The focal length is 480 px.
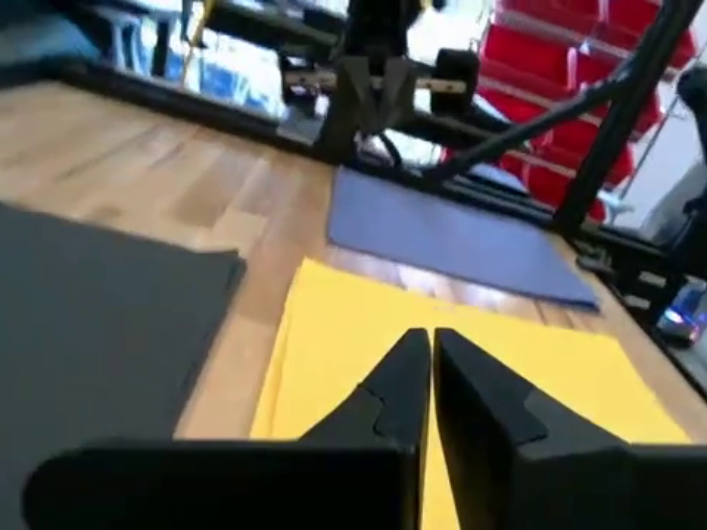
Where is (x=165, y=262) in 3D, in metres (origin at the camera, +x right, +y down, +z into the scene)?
(-0.132, -0.001, 0.348)

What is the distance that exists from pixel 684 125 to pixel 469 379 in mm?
3004

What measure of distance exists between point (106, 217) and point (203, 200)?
0.304ft

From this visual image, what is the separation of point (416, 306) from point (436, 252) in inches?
4.91

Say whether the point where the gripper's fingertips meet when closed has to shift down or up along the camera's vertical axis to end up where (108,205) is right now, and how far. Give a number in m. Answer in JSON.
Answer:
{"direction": "up", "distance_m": 0.069}

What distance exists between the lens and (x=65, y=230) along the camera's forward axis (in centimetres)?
35.0

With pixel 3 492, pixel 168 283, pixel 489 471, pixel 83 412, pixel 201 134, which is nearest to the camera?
pixel 489 471

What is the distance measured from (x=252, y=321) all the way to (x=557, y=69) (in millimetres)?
2729

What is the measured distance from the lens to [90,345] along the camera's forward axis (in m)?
0.262

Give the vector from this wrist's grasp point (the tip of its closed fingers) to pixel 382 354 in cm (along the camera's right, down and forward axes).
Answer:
(0.2, 4.2, 22.5)

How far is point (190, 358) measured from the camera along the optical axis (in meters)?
0.274

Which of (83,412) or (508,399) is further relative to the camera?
(83,412)

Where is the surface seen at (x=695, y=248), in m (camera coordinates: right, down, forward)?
(0.536, -0.027, 0.703)

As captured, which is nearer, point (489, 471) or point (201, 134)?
point (489, 471)

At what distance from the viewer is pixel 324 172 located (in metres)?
0.627

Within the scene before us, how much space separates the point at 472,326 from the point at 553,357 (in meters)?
0.073

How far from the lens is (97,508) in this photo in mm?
36

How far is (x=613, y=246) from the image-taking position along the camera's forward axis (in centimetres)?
69.5

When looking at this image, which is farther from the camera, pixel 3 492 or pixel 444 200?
pixel 444 200

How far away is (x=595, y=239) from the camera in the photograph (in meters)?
0.694

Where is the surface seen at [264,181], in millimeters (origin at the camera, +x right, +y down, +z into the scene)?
(-98, -93, 542)

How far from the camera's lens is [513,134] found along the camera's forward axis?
649 mm

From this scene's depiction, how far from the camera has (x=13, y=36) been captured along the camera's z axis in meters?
1.890

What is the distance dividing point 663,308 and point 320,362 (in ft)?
2.215

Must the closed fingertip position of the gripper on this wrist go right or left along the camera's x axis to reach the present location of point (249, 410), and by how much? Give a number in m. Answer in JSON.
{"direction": "left", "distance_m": 0.073}

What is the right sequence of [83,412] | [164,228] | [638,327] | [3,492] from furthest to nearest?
[638,327] → [164,228] → [83,412] → [3,492]

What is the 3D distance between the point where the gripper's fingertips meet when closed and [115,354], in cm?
21.2
